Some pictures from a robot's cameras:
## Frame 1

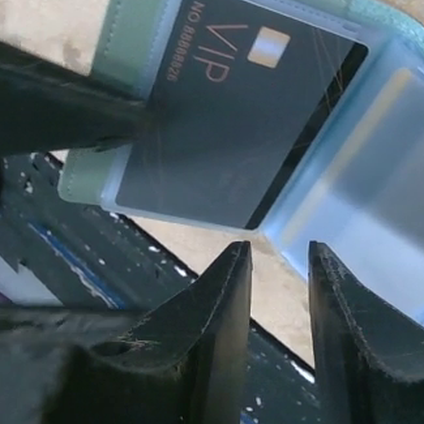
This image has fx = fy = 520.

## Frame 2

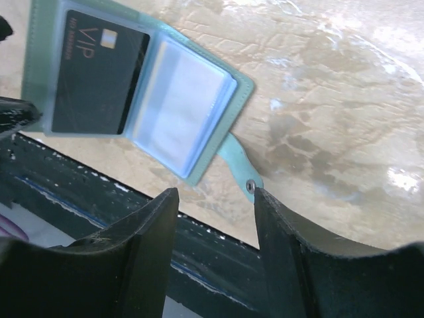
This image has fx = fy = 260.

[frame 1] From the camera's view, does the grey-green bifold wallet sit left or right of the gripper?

Right

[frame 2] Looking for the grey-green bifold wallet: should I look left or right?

Left

